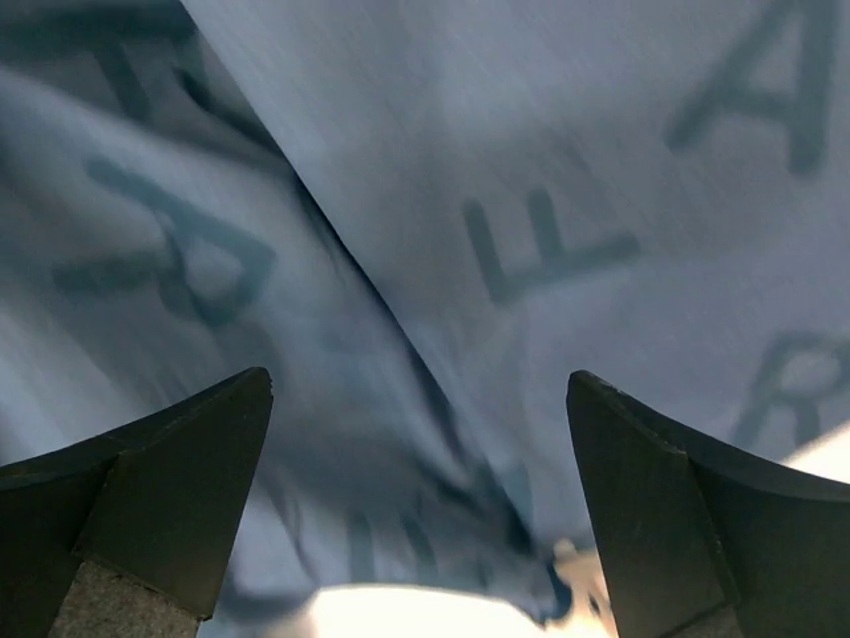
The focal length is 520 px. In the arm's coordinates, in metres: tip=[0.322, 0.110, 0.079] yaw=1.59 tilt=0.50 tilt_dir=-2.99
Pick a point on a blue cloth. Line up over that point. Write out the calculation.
Blue cloth: at (423, 209)
Going straight down, the gripper lands at: (435, 305)
Error right in the picture ~ -0.004 m
Error up in the picture ~ 0.038 m
Picture right, in the arm's axes = (cos(yaw), sin(yaw)) = (cos(1.59), sin(1.59)) = (-0.019, 1.000)
Picture up, in the arm's axes = (-sin(yaw), cos(yaw)) = (-1.000, -0.019)
Move = error right * picture right + error up * picture up = -0.004 * (-0.019, 1.000) + 0.038 * (-1.000, -0.019) = (-0.038, -0.005) m
New position = tip + move = (0.322, 0.110) + (-0.038, -0.005) = (0.284, 0.105) m
Distance to move = sqrt((-0.038)**2 + (-0.005)**2) = 0.038 m
Lined up to begin with (within 0.02 m)? 0.038 >= 0.02, so no
